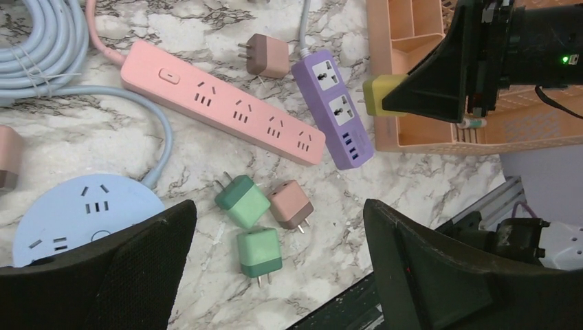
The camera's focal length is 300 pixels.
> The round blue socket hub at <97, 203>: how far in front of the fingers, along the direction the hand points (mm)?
53
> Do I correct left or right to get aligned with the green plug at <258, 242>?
left
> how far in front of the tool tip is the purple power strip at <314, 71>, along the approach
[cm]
25
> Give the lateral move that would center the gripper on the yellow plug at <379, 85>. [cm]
right by 10
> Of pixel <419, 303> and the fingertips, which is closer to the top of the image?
The fingertips
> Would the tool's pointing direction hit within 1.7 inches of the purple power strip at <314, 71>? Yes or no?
No
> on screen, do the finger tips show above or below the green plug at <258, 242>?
Above
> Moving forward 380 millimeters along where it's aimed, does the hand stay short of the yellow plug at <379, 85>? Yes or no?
No
